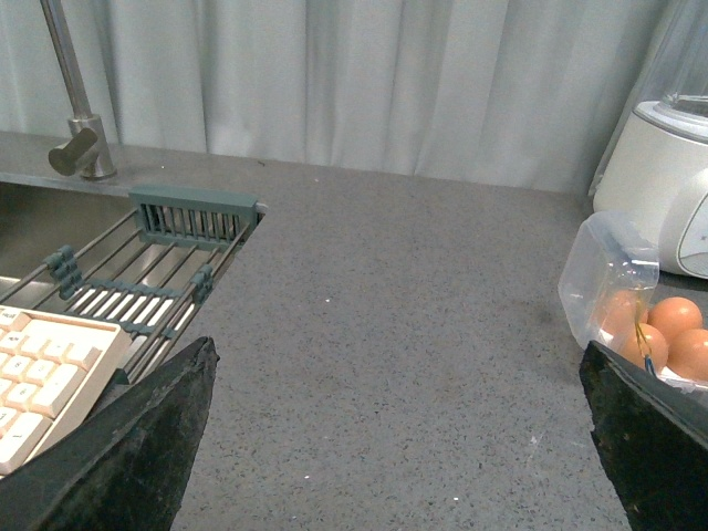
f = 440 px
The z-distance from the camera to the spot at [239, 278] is 49 cm.
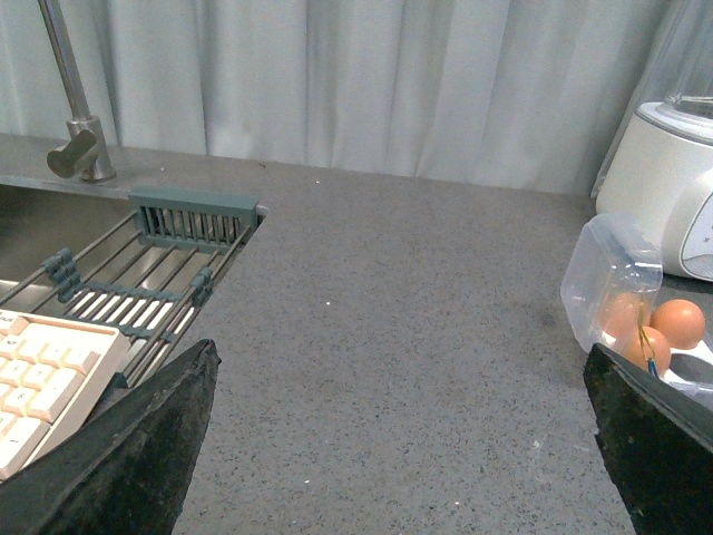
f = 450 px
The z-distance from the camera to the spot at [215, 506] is 28 cm.
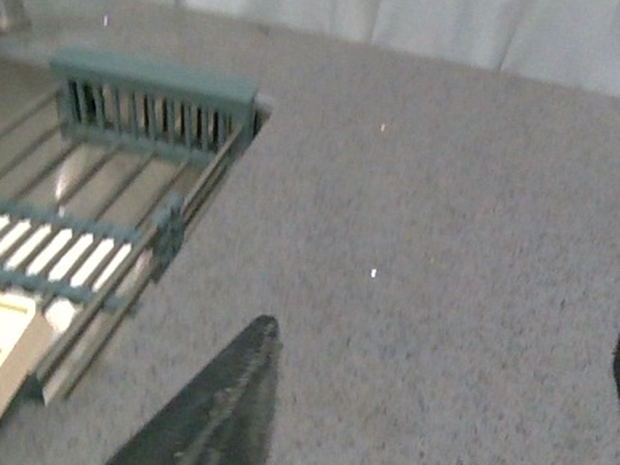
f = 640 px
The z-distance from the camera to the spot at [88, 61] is 60 cm.
